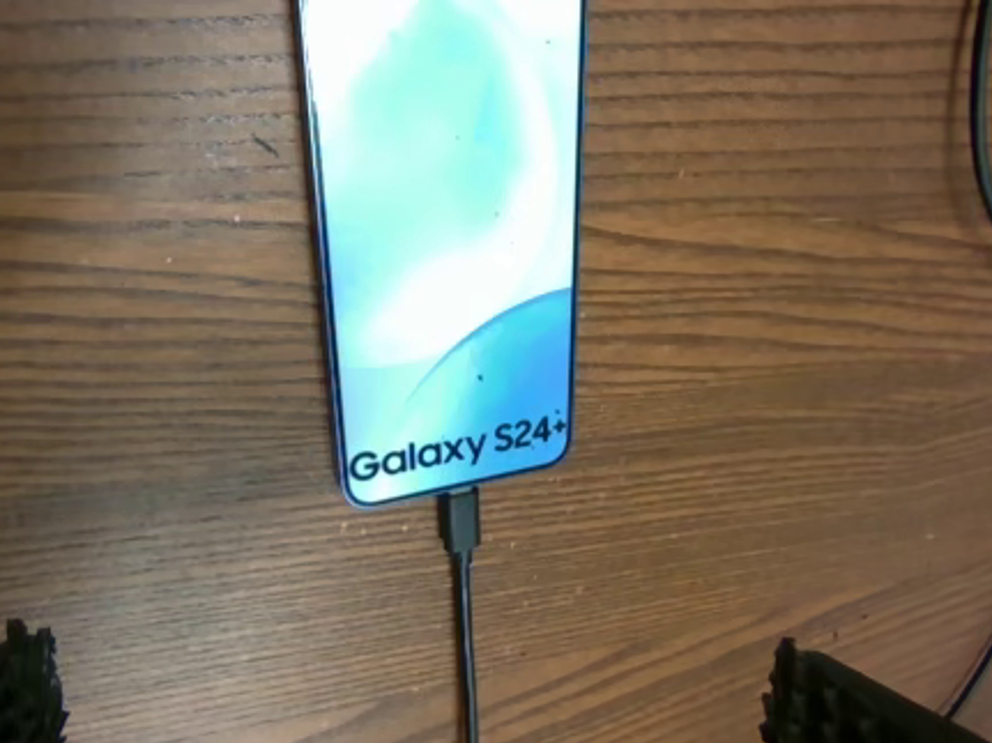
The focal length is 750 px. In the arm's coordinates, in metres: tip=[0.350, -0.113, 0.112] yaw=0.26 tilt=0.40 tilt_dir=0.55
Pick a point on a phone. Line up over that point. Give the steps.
Phone: pixel (443, 77)
Going straight down, the gripper lands at: (245, 396)
Offset right in the image ≈ 0.052 m
Offset up in the image ≈ 0.080 m
Image right, in the arm's axes = (cos(yaw), sin(yaw)) = (cos(0.26), sin(0.26)) = (0.966, 0.257)
Image up, in the arm's axes = (-sin(yaw), cos(yaw)) = (-0.257, 0.966)
Move = offset right × image right + offset up × image up = 0.052 × (0.966, 0.257) + 0.080 × (-0.257, 0.966) = (0.030, 0.091) m
Goal = tip + move = (0.350, -0.113) + (0.030, 0.091) = (0.380, -0.022) m
Length of the move = √(0.030² + 0.091²) = 0.096 m
Already lined up (within 0.02 m)? 0.096 ≥ 0.02, so no
